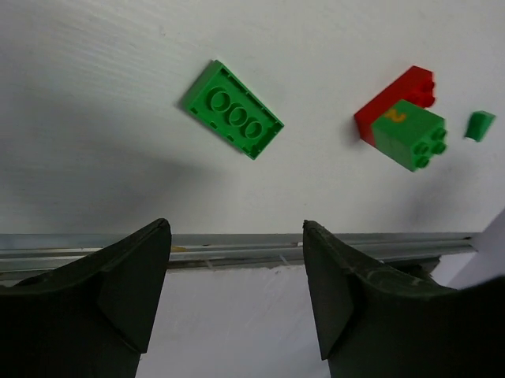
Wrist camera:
**Question:** Moving the center of a region of interest from the red lego near <414, 86> over to the green brick near <218, 100>, is the horizontal move to the left or right?
**Answer:** left

**Question:** Suppose I flip the picture like a mirror. Where does the green brick near <218, 100> land relative to the red lego near <414, 86>: right or left?
**Answer:** right

